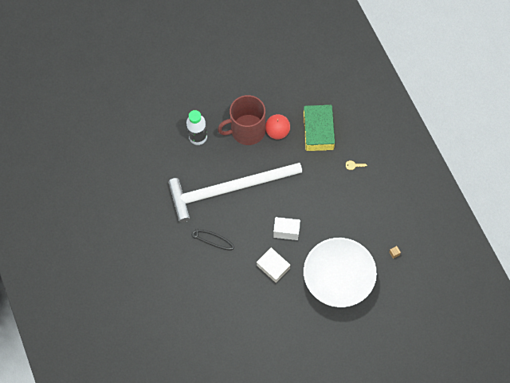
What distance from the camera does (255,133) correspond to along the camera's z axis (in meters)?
2.439

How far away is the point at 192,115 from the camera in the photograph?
239.7 cm

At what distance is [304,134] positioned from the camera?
2.500 meters

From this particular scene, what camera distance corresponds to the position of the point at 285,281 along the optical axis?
7.698 ft

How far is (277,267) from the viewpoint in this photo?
233.2 cm

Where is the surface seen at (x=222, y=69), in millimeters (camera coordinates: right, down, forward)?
(-85, -321, 2579)

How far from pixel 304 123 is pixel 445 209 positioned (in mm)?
412

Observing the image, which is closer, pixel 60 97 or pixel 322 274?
pixel 322 274

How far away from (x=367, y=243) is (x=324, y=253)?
11.5 cm

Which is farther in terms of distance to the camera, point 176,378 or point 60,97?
point 60,97

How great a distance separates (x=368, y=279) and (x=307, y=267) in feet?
0.480

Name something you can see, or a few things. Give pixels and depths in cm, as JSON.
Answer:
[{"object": "block", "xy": [286, 228], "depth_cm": 235.2}]

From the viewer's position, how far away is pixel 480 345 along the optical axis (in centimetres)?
227.6

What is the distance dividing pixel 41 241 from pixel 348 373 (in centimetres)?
81.1

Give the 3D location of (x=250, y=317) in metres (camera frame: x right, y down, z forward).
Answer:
(-0.010, 0.298, 2.313)

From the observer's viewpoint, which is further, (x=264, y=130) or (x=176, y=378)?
(x=264, y=130)

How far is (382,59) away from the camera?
8.473ft

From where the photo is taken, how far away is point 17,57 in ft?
8.546
